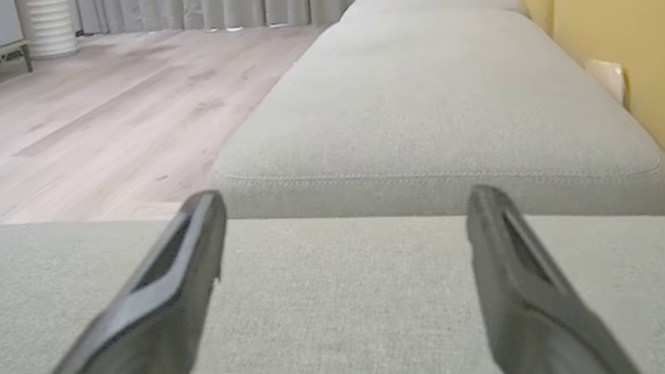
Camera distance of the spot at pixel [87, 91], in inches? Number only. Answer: 99
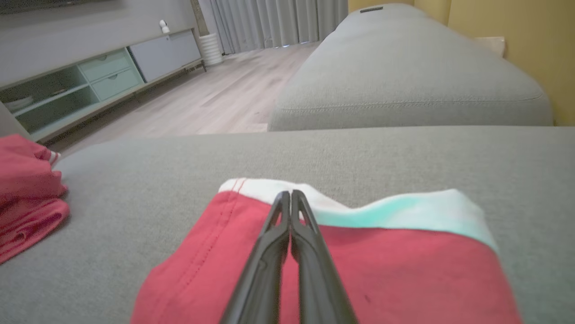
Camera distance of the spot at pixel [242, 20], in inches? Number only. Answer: 127
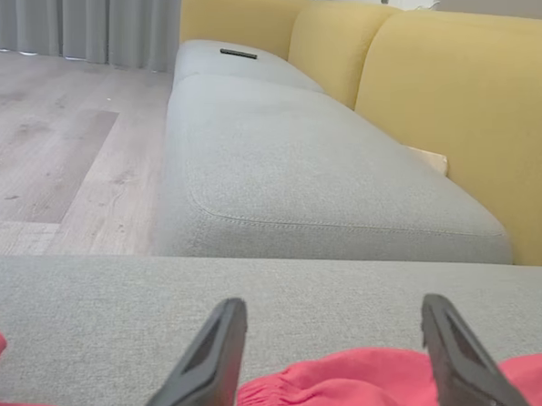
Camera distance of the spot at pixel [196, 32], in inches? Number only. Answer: 108
